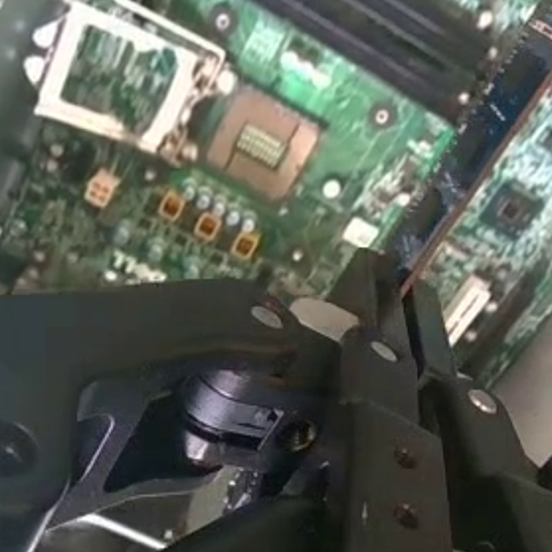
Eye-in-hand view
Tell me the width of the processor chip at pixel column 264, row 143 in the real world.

4.0 centimetres.

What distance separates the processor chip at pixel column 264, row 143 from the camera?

34.1 centimetres.

